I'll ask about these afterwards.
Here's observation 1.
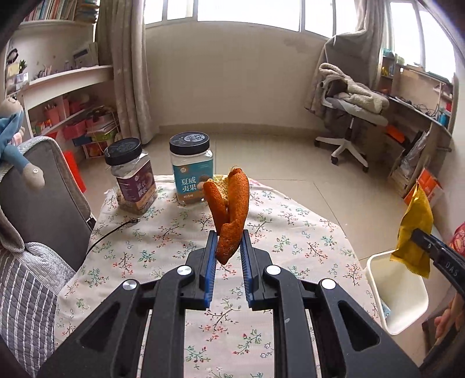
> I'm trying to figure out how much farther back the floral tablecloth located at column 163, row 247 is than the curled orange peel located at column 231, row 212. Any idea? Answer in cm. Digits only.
21.9
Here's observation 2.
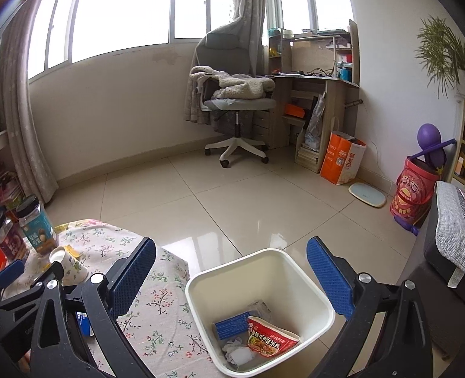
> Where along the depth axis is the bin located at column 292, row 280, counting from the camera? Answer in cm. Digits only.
34.7
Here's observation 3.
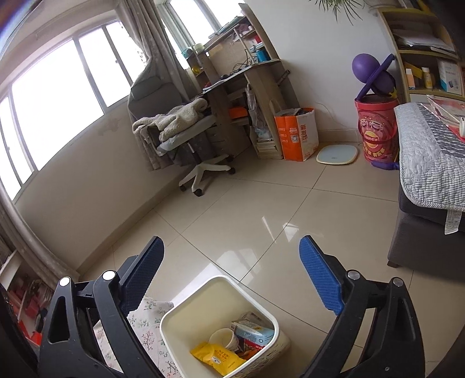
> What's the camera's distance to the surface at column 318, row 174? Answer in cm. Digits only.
95.0
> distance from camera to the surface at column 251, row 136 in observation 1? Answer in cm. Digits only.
155.3
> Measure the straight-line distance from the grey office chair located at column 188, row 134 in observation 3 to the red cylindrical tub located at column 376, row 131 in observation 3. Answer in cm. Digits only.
117.6
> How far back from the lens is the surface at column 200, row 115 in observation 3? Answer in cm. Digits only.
131.7
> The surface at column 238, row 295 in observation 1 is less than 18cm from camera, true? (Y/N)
N
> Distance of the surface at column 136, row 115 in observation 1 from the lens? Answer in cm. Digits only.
115.5
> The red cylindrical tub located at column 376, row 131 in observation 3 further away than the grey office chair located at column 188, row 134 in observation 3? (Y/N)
N
